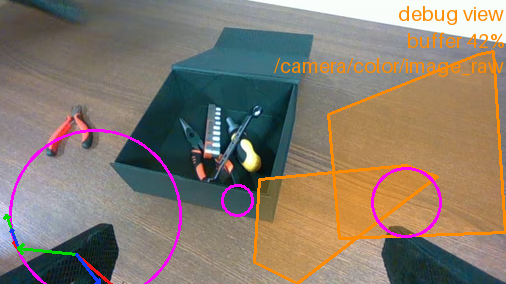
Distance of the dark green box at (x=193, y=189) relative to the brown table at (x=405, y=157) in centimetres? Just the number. 30.8
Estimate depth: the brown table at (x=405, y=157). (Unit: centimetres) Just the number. 40.9
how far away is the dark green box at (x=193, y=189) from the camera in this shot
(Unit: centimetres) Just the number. 33.0
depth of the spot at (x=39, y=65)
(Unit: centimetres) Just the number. 59.3
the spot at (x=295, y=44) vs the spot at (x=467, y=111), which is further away spot at (x=295, y=44)
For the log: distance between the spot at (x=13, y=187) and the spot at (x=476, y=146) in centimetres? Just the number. 70.2
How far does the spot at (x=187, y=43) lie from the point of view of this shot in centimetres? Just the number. 61.0
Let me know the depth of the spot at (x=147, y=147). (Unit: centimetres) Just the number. 40.5
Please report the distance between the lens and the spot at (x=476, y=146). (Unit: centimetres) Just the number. 41.3
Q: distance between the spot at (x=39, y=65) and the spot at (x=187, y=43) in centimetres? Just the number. 32.9
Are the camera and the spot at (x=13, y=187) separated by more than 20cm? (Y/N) Y.
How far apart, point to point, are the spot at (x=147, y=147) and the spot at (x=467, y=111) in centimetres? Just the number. 51.2
